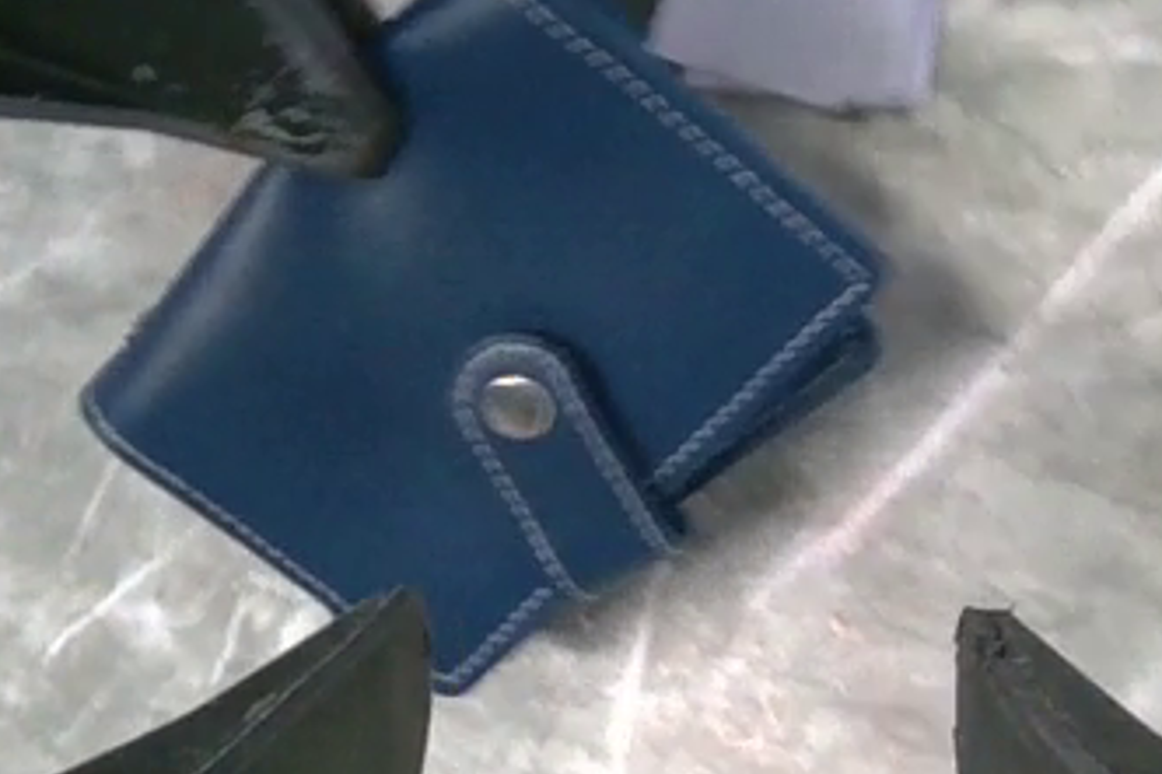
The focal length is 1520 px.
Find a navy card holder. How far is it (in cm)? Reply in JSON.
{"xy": [477, 344], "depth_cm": 21.6}
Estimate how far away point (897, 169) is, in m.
0.24
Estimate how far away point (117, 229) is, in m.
0.30
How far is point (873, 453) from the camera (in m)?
0.24
